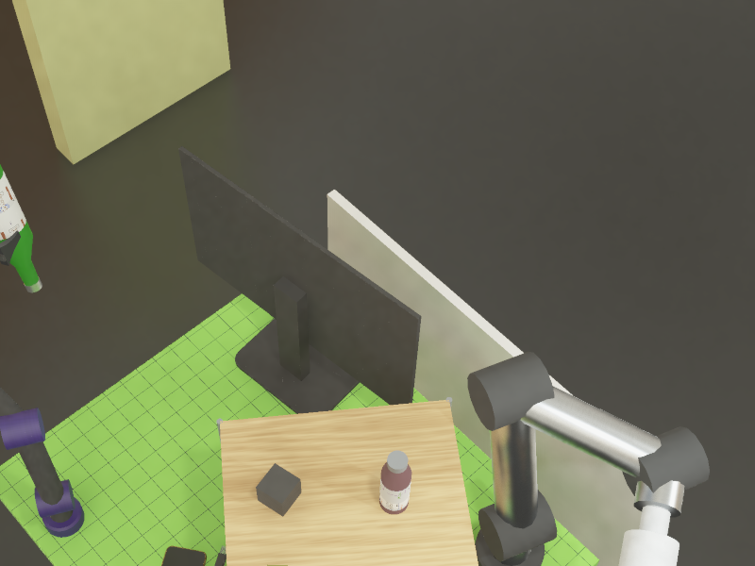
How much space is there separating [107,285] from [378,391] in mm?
1546

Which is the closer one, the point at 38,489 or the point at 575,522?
the point at 38,489

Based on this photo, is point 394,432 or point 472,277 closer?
point 394,432

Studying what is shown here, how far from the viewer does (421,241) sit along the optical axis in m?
3.51

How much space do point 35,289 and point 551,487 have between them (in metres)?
1.08

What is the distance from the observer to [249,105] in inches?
150.05

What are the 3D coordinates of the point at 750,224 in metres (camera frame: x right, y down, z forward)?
(1.147, -0.181, 3.582)

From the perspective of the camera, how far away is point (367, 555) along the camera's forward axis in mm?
1728

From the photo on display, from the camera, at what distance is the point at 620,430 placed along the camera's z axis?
1.74 metres

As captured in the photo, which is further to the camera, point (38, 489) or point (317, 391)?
point (317, 391)

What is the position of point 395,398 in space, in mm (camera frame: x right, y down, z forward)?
(32, 203, 2044)

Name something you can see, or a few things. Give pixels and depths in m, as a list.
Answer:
- block (278, 490): 1.732 m
- monitor (300, 302): 2.009 m

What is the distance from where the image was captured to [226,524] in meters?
1.75

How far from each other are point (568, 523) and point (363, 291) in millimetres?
813

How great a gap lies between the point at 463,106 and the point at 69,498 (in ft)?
7.36

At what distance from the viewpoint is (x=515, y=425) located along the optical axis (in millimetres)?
1747

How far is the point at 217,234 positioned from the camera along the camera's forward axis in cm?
210.6

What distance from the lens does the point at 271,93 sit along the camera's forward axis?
384.3 cm
